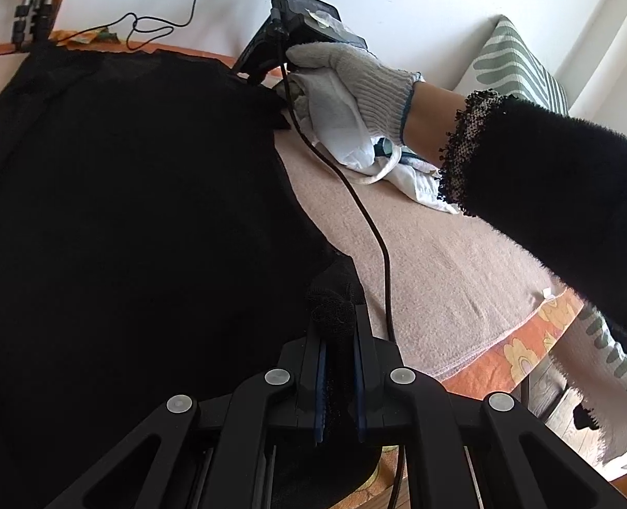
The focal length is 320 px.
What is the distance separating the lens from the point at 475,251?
35.4 cm

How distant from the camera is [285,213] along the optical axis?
0.235 m

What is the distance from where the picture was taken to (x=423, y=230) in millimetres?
330

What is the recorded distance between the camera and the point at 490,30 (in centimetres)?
62.0

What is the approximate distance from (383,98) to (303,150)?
4.66 inches

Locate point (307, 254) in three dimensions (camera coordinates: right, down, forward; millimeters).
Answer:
(-4, 0, 215)

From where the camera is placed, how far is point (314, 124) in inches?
11.62

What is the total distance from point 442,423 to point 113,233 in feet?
0.595

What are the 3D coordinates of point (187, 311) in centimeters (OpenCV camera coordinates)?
(-6.2, 2.9, 14.7)

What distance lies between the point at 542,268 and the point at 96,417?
59.0cm

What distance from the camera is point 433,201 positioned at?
37.1cm

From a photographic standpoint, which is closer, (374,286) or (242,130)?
(374,286)

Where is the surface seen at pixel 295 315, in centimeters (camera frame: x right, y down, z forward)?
(-1.0, 3.4, 17.7)

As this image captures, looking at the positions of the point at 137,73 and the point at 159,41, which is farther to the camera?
the point at 159,41

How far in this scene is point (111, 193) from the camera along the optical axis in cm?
17.7

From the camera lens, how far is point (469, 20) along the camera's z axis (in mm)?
586

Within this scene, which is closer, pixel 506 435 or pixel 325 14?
pixel 506 435

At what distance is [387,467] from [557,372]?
1.212 meters

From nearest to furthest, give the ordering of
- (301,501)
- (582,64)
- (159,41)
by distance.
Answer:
(301,501)
(159,41)
(582,64)

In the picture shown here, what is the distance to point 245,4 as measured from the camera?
439mm

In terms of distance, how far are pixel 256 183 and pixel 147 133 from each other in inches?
4.35

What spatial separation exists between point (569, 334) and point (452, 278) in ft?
1.477

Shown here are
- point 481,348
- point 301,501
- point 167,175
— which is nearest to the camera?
point 301,501
